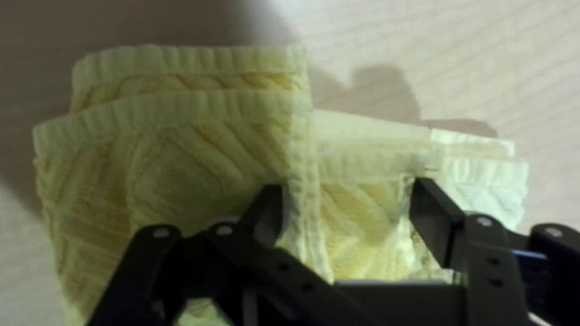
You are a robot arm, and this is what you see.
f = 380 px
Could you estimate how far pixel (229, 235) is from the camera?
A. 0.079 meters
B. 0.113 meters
B
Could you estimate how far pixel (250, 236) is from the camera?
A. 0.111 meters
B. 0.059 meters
A
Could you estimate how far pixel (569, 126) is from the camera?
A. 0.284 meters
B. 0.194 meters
B
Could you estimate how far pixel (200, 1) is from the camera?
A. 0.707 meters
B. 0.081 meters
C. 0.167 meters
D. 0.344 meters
C
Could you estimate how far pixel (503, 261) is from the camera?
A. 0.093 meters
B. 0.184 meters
A
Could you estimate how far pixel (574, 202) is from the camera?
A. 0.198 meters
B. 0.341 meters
A
